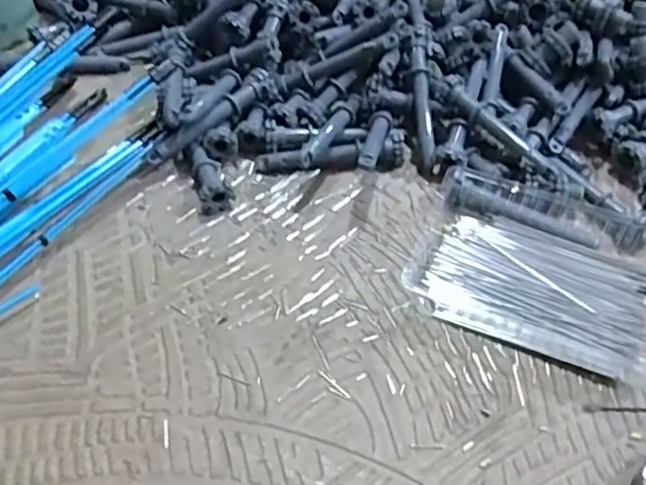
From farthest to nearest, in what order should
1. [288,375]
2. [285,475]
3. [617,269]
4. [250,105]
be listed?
1. [250,105]
2. [617,269]
3. [288,375]
4. [285,475]

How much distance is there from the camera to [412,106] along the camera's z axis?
16.65 inches

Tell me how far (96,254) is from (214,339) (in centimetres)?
9.3

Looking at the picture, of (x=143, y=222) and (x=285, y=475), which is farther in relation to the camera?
(x=143, y=222)

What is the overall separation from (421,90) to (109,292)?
230 millimetres

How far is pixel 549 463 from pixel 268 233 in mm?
199

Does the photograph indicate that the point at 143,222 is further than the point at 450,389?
Yes

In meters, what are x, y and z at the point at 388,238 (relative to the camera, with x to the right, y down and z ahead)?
(0.040, -0.002, 0.382)

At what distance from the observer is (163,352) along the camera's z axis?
13.19 inches

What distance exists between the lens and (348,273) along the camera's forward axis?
0.367 meters

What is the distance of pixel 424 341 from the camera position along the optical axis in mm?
337

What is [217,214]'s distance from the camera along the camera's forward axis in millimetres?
391

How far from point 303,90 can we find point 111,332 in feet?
0.680

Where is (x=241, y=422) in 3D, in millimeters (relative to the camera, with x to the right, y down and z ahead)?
(-40, 88, 312)

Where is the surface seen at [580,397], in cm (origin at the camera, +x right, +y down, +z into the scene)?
(13.2, 8.0, 31.8)

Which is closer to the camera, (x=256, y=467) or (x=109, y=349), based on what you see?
(x=256, y=467)

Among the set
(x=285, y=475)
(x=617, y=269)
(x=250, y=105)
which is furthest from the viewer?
(x=250, y=105)

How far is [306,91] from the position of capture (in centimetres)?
44.1

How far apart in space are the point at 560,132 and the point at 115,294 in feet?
0.964

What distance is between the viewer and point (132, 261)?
14.60 inches

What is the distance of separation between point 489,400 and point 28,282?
10.15 inches

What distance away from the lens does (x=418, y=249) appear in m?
0.376

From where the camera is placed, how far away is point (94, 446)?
0.304m
